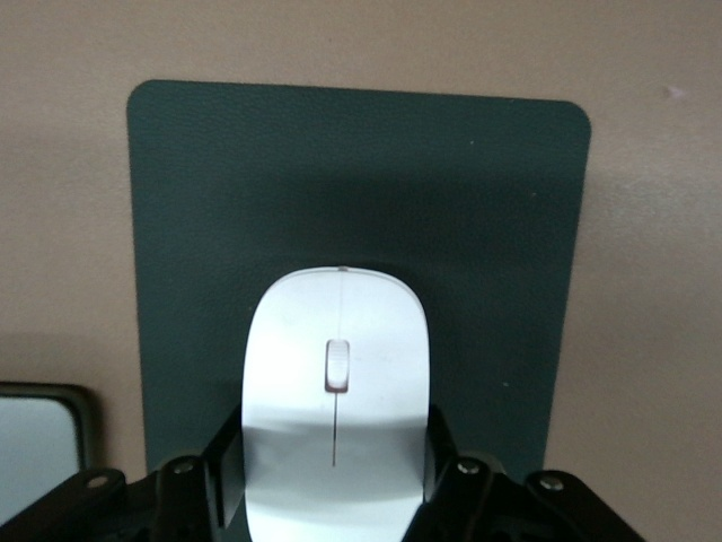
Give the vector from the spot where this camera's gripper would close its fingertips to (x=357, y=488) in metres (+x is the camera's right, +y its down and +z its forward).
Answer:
(0.008, 0.006, -0.024)

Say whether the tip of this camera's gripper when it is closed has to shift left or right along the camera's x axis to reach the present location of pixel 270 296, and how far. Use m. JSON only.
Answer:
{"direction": "left", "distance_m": 0.020}

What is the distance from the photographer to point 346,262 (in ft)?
0.539

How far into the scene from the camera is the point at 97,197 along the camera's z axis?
15.8 centimetres

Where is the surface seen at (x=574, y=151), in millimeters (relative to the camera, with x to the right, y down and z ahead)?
(77, -45, 159)

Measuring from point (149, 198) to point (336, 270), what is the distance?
0.247 ft

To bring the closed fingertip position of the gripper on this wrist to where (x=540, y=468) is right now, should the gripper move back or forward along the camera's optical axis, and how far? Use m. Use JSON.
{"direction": "forward", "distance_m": 0.019}

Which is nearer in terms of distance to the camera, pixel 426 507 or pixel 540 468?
pixel 426 507

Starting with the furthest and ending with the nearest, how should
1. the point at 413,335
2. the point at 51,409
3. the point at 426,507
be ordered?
the point at 51,409
the point at 413,335
the point at 426,507

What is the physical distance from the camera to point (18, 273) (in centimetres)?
16.3

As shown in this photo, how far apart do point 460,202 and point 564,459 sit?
0.384ft

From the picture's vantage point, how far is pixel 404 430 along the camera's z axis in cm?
13.9

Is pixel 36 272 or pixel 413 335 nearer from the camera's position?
pixel 413 335

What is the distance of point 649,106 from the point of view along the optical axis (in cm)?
15.6

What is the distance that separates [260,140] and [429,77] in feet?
0.209

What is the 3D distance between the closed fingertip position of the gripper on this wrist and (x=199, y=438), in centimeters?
5.9

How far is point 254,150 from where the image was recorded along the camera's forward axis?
0.156 meters

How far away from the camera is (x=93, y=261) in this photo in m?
0.162

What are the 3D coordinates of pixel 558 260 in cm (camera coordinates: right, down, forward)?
(7.4, -0.6, 16.6)

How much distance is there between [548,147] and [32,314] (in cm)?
20.4

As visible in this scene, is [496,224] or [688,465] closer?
[496,224]

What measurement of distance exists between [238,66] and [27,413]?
5.90 inches

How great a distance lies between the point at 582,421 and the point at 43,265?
22.1 centimetres

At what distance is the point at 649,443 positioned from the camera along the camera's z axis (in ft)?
0.598

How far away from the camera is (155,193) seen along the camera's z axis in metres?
0.158

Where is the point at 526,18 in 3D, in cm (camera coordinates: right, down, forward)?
(5.6, -8.9, 15.0)

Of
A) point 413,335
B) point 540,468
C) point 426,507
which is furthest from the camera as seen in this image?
point 540,468
